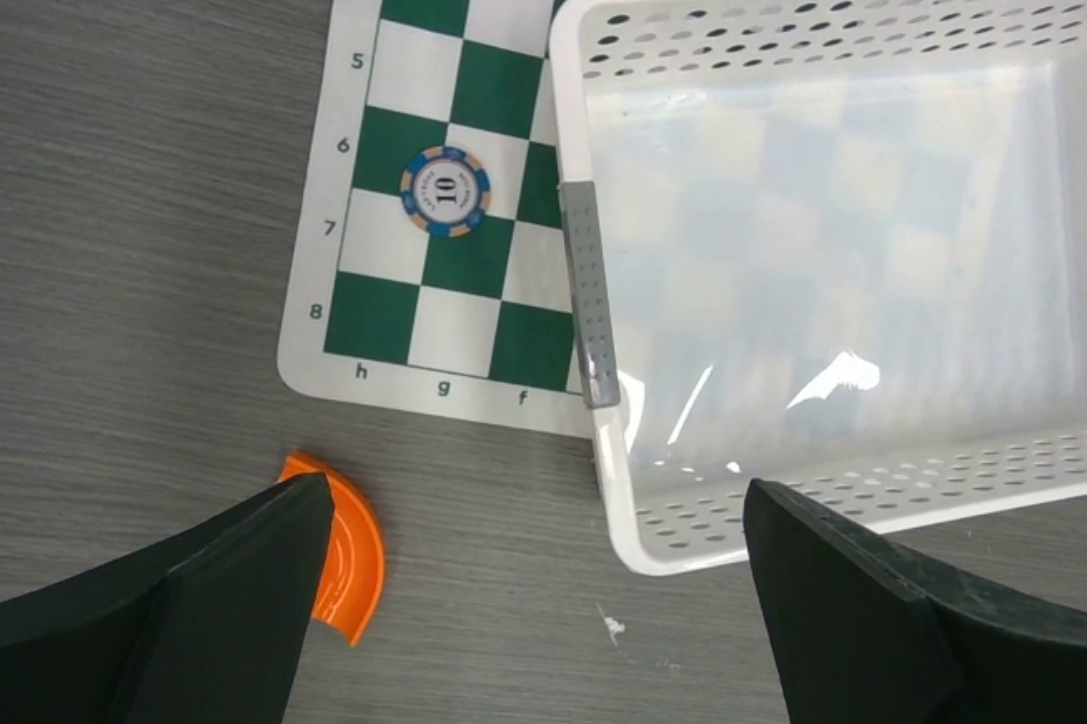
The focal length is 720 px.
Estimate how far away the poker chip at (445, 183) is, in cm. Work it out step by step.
Physical size ≈ 4.0 cm
Edge pixels: (445, 147), (445, 237)
Apparent size = 237 − 147 = 90 px
Depth = focal length × physical size ÷ apparent size = 720 × 4.0 ÷ 90 = 32.0 cm
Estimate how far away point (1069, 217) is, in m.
0.368
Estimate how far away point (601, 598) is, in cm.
35.0
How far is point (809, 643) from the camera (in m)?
0.114
